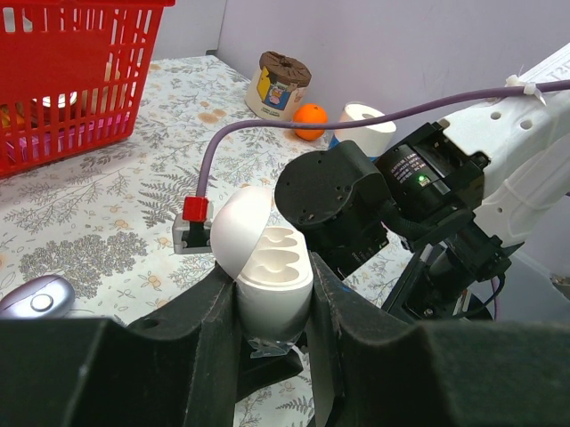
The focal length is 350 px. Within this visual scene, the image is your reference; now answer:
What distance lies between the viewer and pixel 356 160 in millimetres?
227

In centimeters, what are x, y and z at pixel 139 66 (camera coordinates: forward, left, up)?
(48.0, 19.2, 20.8)

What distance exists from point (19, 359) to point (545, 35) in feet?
2.61

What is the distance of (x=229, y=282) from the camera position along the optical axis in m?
0.11

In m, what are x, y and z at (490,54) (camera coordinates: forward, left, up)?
(0.637, -0.392, 0.299)

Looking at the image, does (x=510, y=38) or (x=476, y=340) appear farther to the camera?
(x=510, y=38)

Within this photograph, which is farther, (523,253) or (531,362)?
(523,253)

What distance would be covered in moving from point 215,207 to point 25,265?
9.67 inches

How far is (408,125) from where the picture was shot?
767mm

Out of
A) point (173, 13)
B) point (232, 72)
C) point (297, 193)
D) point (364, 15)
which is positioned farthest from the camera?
point (232, 72)

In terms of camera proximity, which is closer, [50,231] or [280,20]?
[50,231]

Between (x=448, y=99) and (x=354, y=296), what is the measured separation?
0.882 ft

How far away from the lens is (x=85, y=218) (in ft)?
1.43

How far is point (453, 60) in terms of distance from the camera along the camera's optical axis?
67.3 centimetres

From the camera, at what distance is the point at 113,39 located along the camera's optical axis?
0.42 m

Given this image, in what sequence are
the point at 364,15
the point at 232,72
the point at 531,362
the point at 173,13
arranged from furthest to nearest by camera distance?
the point at 232,72 → the point at 173,13 → the point at 364,15 → the point at 531,362

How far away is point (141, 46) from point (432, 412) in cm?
52.7

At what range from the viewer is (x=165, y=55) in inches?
33.67

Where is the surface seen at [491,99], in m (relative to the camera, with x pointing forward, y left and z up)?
(0.279, -0.172, 0.095)

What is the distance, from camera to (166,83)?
2.465 feet

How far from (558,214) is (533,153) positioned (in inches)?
20.82

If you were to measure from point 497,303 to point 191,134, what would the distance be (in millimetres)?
598

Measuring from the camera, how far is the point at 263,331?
0.363 ft
